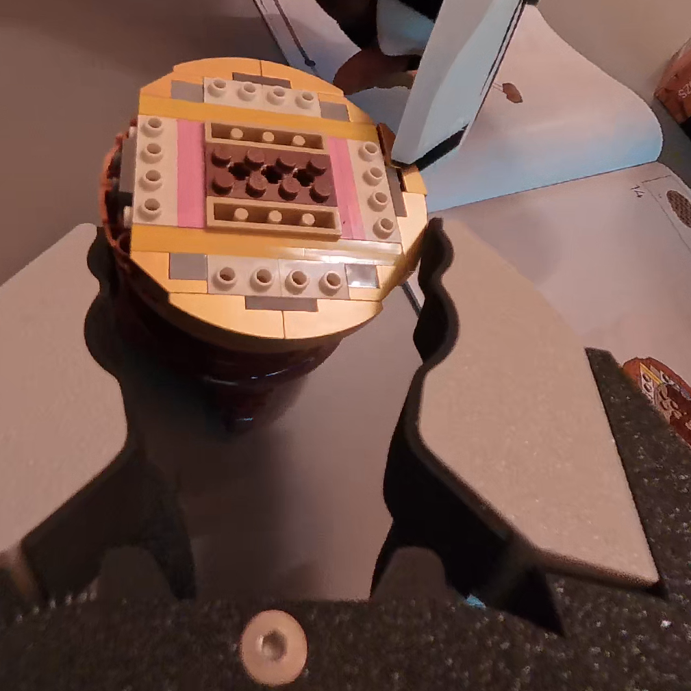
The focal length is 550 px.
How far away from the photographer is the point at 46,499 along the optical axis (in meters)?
0.065

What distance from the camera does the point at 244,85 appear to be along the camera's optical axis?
0.443 feet

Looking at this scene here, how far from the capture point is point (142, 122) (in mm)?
121

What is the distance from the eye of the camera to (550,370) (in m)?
0.089

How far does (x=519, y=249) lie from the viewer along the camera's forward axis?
0.786 feet

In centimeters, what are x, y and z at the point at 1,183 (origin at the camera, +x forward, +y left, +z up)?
(16.7, 11.6, 5.5)

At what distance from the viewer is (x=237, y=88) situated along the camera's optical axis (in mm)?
134

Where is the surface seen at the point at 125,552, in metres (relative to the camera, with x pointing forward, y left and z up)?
(0.061, 0.024, -0.022)

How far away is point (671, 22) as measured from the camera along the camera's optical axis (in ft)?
1.201

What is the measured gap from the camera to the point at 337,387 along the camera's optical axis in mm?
187

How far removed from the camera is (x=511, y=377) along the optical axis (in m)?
0.087
